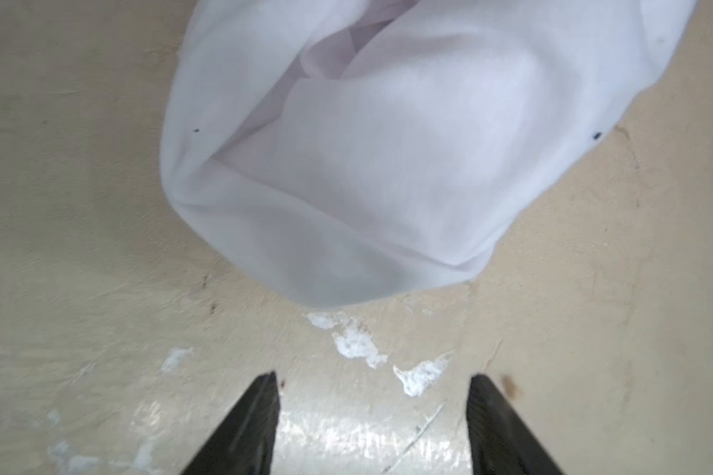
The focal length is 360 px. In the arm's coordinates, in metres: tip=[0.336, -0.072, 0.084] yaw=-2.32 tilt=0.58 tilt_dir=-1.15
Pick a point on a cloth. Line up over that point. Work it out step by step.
Cloth: pixel (406, 100)
Going straight down, the gripper lands at: (329, 321)
Gap right in the image ≈ 0.008 m
Gap up in the image ≈ 0.072 m
Image right, in the arm's axes = (cos(yaw), sin(yaw)) = (cos(-2.32), sin(-2.32)) = (-0.681, -0.732)
Image up, in the arm's axes = (-sin(yaw), cos(yaw)) = (0.732, -0.681)
Move = gap right · image right + gap up · image up = 0.008 · (-0.681, -0.732) + 0.072 · (0.732, -0.681) = (0.047, -0.055) m
Target = tip + move = (0.336, -0.072) + (0.047, -0.055) = (0.383, -0.127) m
Distance to move = √(0.047² + (-0.055)²) = 0.072 m
Lined up to begin with (within 0.02 m)? 0.072 ≥ 0.02, so no
